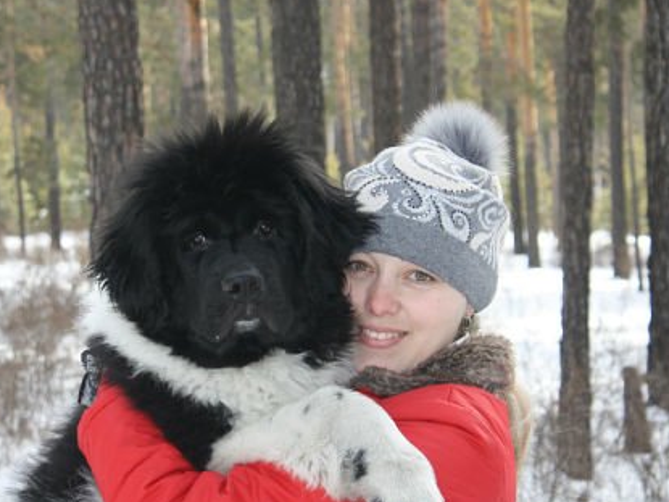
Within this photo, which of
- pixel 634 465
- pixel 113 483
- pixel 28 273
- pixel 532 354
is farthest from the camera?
pixel 28 273

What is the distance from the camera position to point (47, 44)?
2303cm

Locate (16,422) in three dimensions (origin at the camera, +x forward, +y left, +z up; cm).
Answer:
(810, 287, -155)

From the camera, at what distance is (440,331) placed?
7.93 feet

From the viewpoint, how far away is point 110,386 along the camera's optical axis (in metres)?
2.47

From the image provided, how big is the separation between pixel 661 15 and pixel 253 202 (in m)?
3.39

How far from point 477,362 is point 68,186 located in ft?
137

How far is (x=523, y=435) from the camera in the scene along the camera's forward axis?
8.02 ft

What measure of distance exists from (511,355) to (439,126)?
28.3 inches

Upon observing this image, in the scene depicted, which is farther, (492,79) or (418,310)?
(492,79)

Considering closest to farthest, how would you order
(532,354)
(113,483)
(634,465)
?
(113,483), (634,465), (532,354)

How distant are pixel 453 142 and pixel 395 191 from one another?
33 centimetres

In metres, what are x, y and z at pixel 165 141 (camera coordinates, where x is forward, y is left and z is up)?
(2.64, 0.49, 0.32)

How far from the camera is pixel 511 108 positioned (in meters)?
28.6

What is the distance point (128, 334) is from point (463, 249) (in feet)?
3.32

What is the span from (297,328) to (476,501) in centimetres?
82

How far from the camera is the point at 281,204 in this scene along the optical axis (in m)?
2.62

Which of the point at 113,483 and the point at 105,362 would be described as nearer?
the point at 113,483

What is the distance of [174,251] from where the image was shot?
2626 millimetres

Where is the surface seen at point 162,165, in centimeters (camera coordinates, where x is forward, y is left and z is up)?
(255, 48, 24)

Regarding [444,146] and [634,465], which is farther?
[634,465]

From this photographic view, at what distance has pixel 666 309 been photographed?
9.94 metres

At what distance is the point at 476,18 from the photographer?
31287mm
